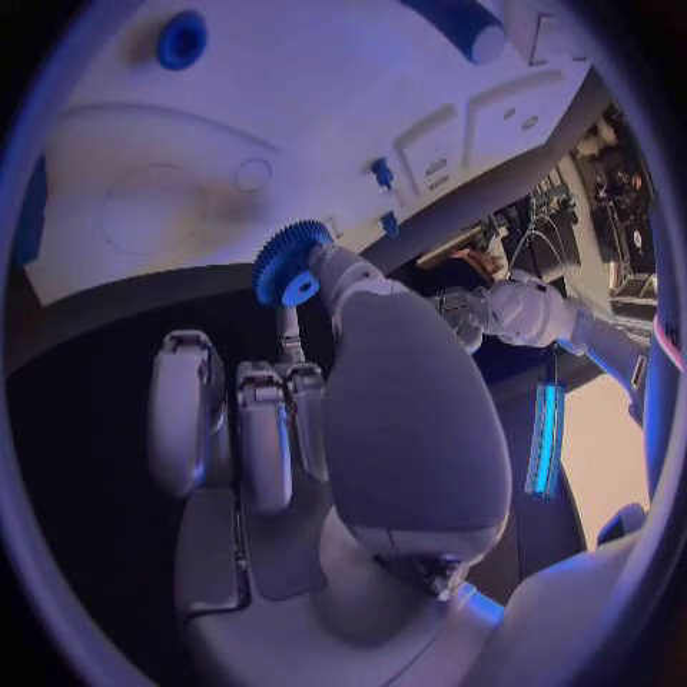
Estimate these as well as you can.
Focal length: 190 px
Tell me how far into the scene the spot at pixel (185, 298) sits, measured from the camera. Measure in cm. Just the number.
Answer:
17.6
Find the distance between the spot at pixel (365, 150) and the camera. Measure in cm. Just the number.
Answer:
11.8
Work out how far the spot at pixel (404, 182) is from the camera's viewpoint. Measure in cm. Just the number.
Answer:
17.8
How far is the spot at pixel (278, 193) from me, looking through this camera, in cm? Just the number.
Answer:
12.4
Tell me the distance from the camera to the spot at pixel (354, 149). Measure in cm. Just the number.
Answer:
11.3
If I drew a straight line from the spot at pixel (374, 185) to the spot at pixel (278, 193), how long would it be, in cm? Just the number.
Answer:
9.8
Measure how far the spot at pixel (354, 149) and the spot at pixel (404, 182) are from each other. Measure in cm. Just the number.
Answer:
9.3
